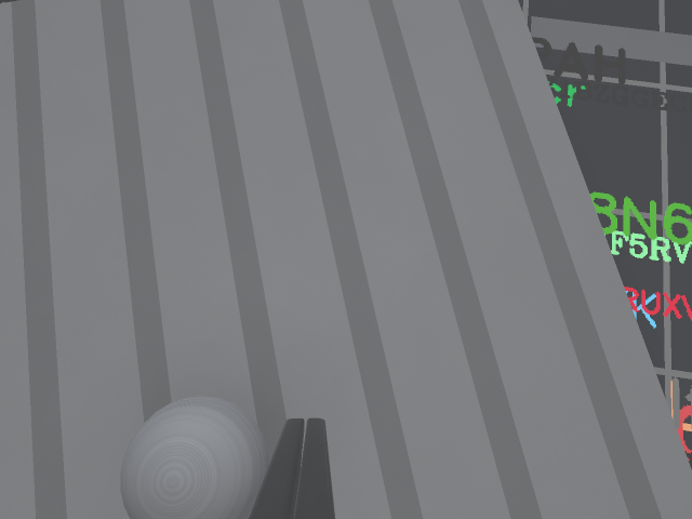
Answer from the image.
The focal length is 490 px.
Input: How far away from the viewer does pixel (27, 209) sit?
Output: 18.1 cm
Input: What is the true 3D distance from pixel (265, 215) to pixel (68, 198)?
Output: 7.4 cm
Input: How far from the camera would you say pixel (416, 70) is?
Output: 19.5 cm
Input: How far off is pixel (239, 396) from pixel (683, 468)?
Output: 14.5 cm
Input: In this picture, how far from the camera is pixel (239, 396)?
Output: 16.3 cm
